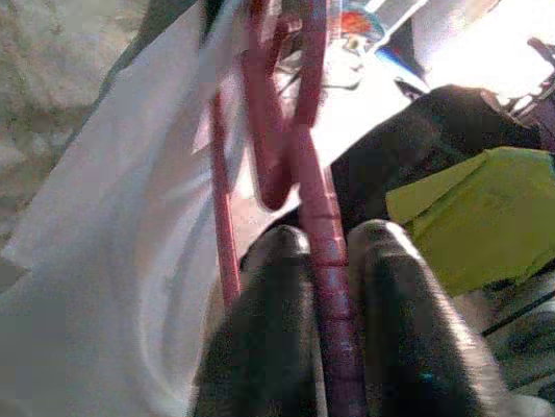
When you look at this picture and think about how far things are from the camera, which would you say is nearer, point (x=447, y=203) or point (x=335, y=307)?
point (x=335, y=307)
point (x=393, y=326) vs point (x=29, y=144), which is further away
point (x=29, y=144)
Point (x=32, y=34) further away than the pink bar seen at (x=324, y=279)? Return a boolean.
true
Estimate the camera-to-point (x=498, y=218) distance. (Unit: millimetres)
793 mm
